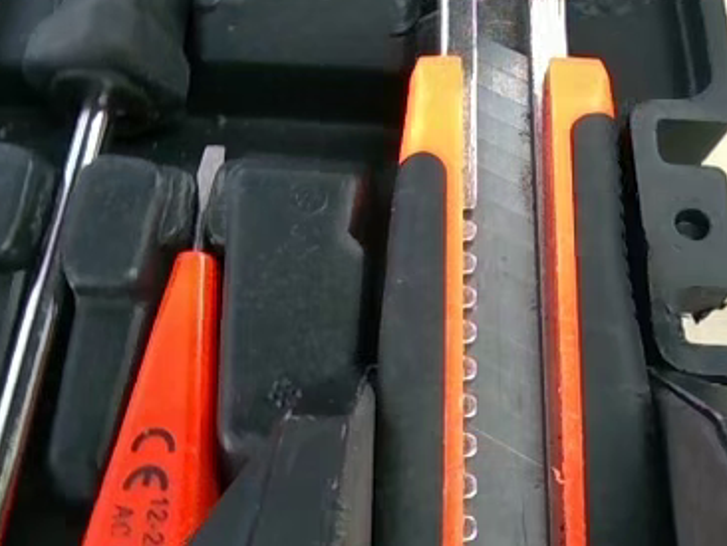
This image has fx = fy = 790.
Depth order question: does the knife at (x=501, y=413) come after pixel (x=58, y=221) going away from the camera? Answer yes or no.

no

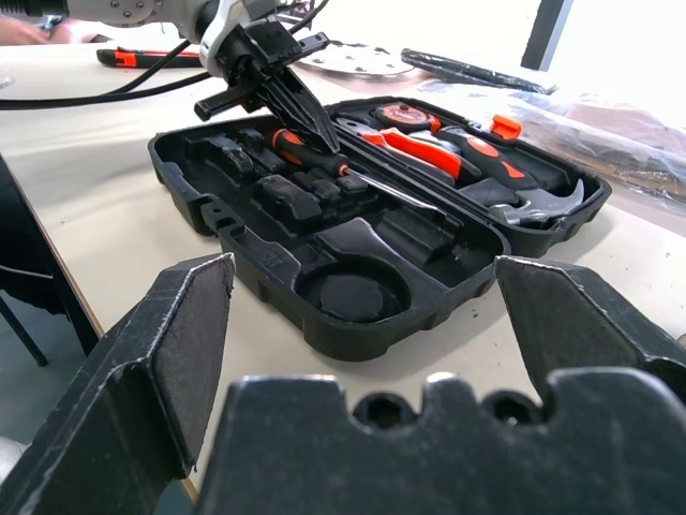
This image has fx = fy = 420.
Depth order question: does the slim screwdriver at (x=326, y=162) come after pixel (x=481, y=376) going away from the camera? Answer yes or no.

yes

